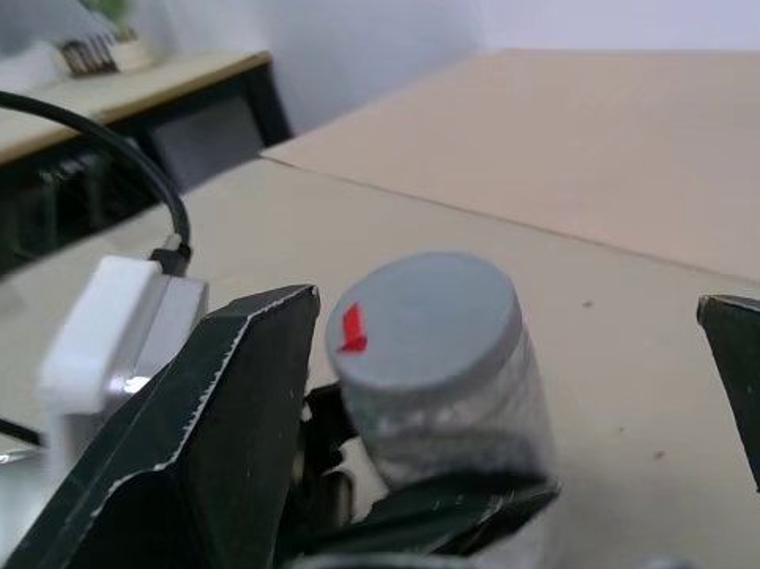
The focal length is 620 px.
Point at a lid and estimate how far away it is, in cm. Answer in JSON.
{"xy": [426, 316], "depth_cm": 17.6}
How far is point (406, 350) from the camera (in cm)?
16.6
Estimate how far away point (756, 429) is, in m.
0.087
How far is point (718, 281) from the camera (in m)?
0.338
